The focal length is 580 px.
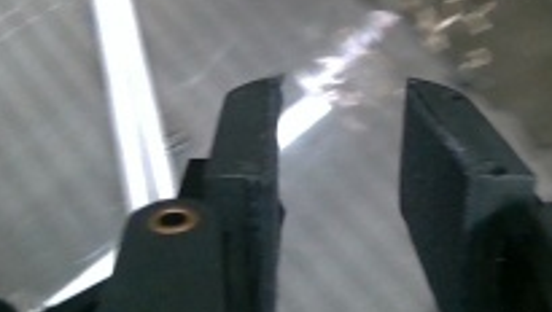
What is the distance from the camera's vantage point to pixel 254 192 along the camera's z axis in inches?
2.93

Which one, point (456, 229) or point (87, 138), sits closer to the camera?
point (456, 229)

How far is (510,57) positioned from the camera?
162mm

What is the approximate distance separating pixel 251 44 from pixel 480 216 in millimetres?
145

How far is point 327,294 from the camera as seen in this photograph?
181 mm

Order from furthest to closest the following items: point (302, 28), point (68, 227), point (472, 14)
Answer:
point (302, 28) > point (68, 227) > point (472, 14)

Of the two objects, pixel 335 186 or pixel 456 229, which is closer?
pixel 456 229

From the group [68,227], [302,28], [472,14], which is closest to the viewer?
[472,14]

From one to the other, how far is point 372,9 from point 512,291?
0.153 metres

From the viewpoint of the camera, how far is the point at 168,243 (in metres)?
0.067

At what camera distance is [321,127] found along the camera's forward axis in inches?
7.80

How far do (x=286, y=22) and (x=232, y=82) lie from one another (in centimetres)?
3.1

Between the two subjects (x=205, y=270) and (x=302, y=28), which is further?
(x=302, y=28)

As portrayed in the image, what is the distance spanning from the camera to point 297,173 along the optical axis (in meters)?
0.193

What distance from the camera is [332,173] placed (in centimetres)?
19.3

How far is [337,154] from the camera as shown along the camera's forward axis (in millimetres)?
195

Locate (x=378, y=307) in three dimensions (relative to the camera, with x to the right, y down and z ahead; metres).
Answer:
(0.031, 0.045, 0.179)

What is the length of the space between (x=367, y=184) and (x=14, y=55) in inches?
5.18

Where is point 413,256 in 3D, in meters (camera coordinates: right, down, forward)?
(0.043, 0.031, 0.184)

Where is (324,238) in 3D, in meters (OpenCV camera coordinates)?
(0.015, 0.025, 0.186)

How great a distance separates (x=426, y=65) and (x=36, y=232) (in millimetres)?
141

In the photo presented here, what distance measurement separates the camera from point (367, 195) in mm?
191
